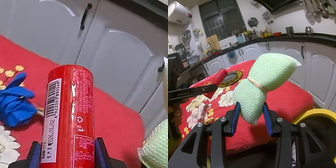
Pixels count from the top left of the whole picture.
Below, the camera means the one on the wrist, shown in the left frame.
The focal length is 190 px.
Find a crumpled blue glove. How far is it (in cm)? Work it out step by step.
Pixel: (11, 106)
Endpoints: (4, 89), (20, 126)
Apparent size = √((20 - 4)² + (126 - 89)²) = 40 px
True size ≈ 5.8 cm
Distance = focal length × true size / apparent size = 190 × 5.8 / 40 = 27.6 cm
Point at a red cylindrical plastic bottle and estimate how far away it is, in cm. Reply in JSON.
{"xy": [69, 127], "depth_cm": 11.0}
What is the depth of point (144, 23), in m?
0.655
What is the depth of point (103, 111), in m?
0.354
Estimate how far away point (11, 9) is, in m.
0.970
